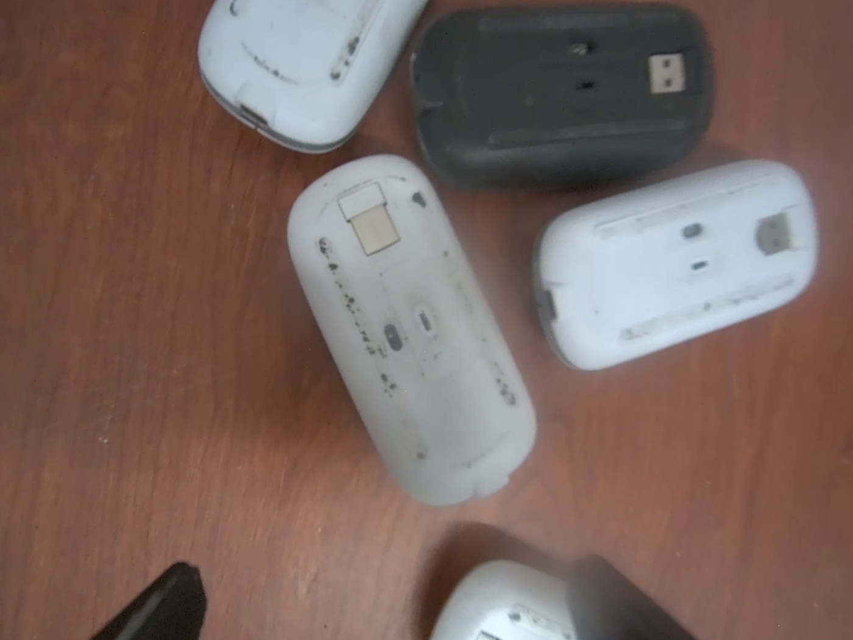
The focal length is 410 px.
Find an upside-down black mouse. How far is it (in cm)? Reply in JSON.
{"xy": [562, 95], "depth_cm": 13.5}
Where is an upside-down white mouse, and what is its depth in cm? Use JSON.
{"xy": [492, 635], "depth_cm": 13.7}
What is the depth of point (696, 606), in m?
0.171
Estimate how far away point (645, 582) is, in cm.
16.8
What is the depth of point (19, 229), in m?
0.144
